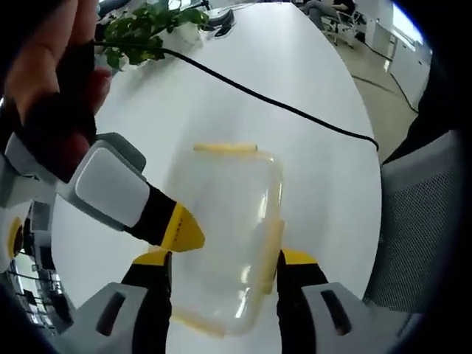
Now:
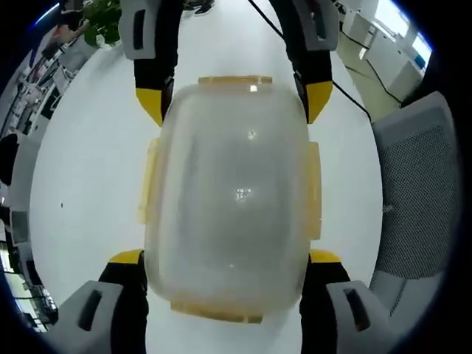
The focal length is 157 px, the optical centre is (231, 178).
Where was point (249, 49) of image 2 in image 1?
[260, 84]
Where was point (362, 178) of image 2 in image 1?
[355, 230]
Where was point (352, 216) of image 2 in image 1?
[335, 267]
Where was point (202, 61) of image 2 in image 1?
[214, 99]
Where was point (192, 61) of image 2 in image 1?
[205, 98]
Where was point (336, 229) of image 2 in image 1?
hidden
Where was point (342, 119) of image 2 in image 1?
[346, 166]
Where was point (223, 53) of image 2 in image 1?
[234, 90]
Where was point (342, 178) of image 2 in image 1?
[332, 230]
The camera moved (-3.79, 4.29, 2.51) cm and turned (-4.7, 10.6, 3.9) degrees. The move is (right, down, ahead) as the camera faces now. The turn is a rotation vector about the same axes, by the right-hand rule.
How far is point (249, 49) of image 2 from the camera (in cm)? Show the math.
Same point in image 1: (260, 84)
Lens distortion: too large to triangulate
Estimated depth ≈ 21.7 cm
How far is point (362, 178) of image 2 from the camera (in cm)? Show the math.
Same point in image 1: (355, 230)
Lens distortion: too large to triangulate
Estimated depth ≈ 14.9 cm
